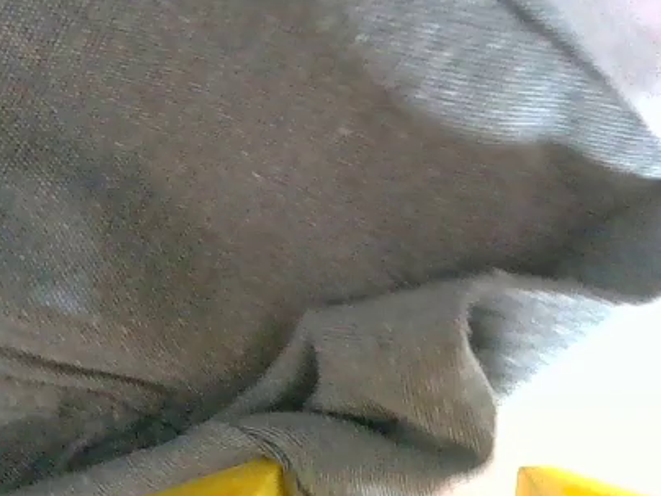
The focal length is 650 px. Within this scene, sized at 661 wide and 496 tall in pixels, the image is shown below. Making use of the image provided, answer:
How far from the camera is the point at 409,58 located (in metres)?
0.075

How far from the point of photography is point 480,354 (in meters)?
0.089

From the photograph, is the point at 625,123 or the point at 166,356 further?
the point at 166,356

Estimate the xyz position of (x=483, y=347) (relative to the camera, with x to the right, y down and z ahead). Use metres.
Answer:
(0.021, 0.014, 0.087)

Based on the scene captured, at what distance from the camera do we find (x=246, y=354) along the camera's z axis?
0.315ft

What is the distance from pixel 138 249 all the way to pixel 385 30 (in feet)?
0.147

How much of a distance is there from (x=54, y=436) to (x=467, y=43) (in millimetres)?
82

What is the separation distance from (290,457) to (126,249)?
3.6cm

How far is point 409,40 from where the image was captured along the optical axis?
0.241ft

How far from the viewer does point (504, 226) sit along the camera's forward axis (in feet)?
0.273

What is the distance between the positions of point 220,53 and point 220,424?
51 mm

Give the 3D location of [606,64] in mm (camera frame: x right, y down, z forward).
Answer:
(32, -21, 72)

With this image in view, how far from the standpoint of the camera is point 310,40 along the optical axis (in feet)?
0.249

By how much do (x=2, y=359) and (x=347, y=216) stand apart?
0.054 meters

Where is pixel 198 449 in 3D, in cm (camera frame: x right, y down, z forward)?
(-1.8, 2.8, 9.2)

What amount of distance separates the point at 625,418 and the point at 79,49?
96 millimetres

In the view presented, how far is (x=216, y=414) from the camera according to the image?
0.099 m

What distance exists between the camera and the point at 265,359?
0.315ft

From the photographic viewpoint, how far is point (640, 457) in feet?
0.345
